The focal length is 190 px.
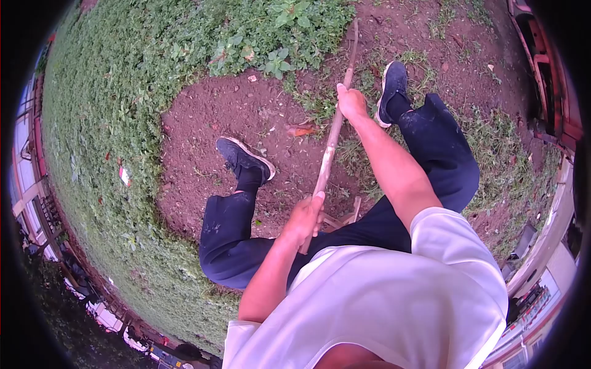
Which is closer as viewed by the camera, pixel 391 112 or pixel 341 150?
pixel 391 112

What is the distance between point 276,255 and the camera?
14.11 inches

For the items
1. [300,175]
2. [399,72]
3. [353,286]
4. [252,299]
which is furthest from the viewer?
[300,175]

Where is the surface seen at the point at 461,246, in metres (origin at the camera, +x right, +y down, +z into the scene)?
(0.195, 0.077, 0.156)

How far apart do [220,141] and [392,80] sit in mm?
690

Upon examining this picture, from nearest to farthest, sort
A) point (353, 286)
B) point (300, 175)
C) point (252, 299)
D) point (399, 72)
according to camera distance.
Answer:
point (353, 286) → point (252, 299) → point (399, 72) → point (300, 175)

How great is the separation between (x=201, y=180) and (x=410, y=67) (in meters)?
1.06

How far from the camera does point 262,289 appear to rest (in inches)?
13.07

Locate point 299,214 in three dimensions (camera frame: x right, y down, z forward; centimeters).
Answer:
(-0.2, 6.7, 39.4)

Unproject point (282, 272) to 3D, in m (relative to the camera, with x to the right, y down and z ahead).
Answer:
(-0.036, 0.186, 0.358)

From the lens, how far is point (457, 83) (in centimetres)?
54.4

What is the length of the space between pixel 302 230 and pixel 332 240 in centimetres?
14.8

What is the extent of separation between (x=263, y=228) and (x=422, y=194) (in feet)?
2.59

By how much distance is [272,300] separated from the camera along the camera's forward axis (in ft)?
1.09

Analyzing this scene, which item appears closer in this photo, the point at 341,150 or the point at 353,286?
the point at 353,286

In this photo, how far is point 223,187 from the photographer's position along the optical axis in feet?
2.71

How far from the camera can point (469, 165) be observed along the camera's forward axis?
10.19 inches

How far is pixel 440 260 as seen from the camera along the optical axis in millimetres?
163

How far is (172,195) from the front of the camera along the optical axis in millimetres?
923

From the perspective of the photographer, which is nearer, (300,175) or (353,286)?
(353,286)

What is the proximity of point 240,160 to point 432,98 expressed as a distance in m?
0.67

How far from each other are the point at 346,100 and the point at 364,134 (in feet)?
0.35

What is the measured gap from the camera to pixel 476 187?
0.898 ft
